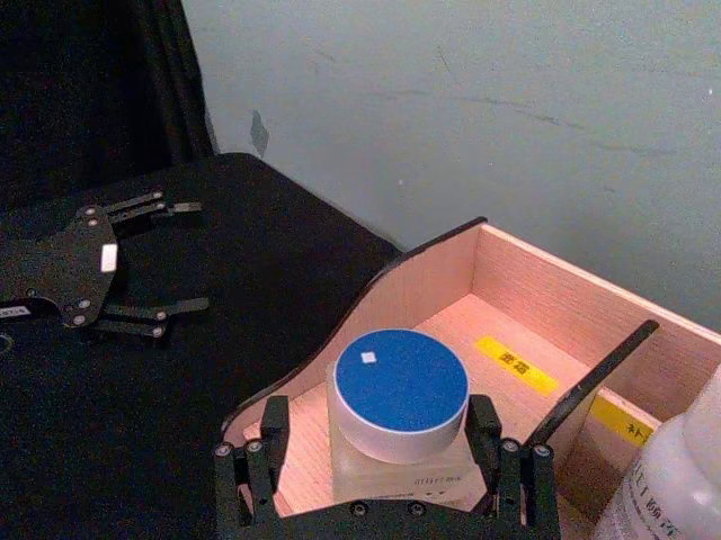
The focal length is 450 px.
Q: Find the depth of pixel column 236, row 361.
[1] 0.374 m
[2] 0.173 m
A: 1
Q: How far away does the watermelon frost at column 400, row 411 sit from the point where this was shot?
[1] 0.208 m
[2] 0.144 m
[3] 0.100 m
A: 2
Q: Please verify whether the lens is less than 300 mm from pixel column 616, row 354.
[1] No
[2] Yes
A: 2
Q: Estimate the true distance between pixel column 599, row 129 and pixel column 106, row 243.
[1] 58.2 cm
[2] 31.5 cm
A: 2
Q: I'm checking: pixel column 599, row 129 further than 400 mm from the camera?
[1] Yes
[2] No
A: 2
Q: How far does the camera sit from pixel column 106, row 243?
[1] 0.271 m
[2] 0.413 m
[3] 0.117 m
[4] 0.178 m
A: 1
